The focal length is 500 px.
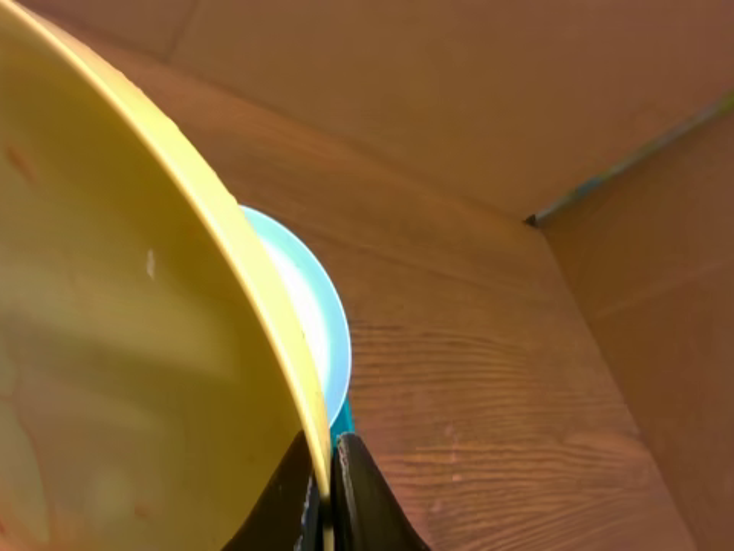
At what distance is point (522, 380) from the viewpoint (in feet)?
2.018

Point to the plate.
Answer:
(42, 306)

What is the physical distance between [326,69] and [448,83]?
152 millimetres

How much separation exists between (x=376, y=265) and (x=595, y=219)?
462mm

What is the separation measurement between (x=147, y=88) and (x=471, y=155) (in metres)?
0.438

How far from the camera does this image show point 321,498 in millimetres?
72

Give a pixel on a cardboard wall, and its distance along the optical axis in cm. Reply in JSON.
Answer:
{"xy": [454, 77], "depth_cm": 58.7}

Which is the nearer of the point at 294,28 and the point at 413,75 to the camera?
the point at 294,28

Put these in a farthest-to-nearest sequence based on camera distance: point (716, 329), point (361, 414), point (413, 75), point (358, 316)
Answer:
point (716, 329) > point (413, 75) > point (358, 316) > point (361, 414)

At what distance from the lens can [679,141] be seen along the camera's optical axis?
755 mm

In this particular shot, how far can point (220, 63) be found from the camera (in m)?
0.491

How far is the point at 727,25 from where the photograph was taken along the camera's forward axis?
593mm

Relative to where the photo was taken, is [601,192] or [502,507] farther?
[601,192]

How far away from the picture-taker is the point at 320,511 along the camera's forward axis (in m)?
0.071

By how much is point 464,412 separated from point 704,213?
18.90 inches

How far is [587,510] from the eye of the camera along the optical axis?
56.0 centimetres

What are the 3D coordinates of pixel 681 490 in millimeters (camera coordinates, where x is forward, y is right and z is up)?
(701, 421, -289)

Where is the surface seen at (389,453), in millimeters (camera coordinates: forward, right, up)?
(411, 17, -146)

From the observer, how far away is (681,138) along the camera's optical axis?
0.753 m
